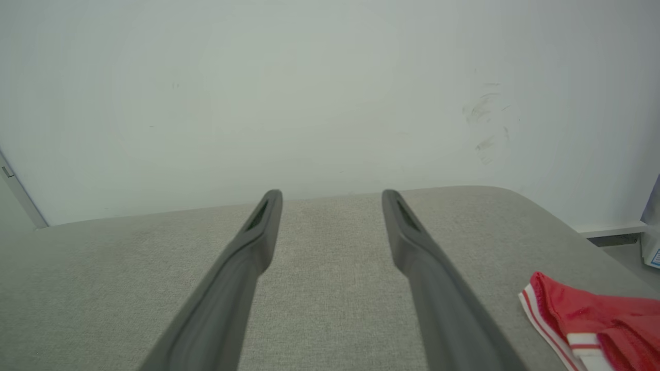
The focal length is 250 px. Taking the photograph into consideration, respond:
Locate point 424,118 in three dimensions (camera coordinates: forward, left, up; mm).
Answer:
(619, -235, 160)

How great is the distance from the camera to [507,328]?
220 millimetres

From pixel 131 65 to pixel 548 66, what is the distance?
98.4 centimetres

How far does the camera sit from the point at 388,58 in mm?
568

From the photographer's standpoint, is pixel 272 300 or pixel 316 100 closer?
pixel 272 300

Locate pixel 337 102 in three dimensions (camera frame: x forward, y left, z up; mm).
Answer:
(614, -23, 197)

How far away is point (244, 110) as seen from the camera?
2.078 ft

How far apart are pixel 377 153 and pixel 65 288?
63.3 cm

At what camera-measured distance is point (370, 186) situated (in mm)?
702

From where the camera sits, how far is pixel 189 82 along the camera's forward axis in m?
0.614

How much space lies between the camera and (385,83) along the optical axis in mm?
590

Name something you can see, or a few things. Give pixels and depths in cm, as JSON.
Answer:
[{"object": "garment", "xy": [598, 319], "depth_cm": 19.3}]

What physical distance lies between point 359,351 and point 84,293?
1.176ft

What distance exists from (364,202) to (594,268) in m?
0.313

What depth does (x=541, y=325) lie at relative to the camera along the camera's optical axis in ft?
0.709

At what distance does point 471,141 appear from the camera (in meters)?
0.636

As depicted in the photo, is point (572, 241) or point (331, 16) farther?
point (331, 16)

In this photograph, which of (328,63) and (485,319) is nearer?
(485,319)
